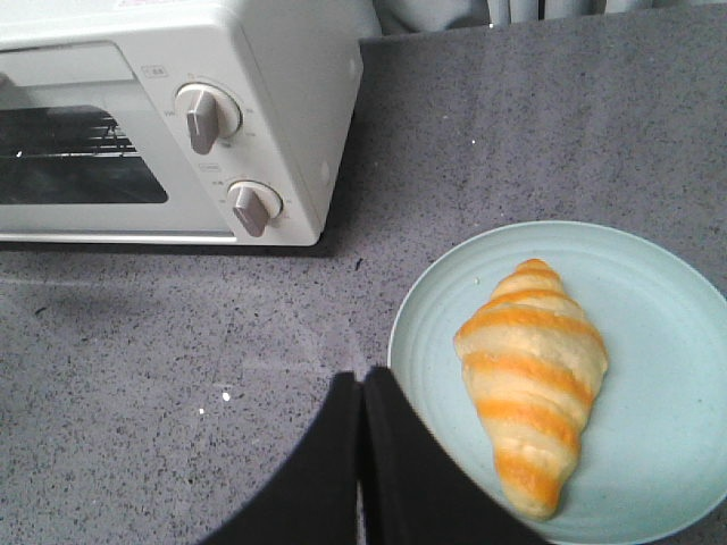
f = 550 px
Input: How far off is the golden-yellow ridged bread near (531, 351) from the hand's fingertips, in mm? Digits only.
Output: 202
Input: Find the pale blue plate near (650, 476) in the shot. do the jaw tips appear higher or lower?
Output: higher
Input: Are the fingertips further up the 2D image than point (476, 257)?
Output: no
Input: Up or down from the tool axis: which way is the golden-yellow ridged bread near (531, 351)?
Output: down
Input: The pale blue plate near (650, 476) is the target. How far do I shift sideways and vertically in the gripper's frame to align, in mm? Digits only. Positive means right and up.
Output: 149, -137
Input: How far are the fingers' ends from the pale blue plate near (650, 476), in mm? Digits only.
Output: 243
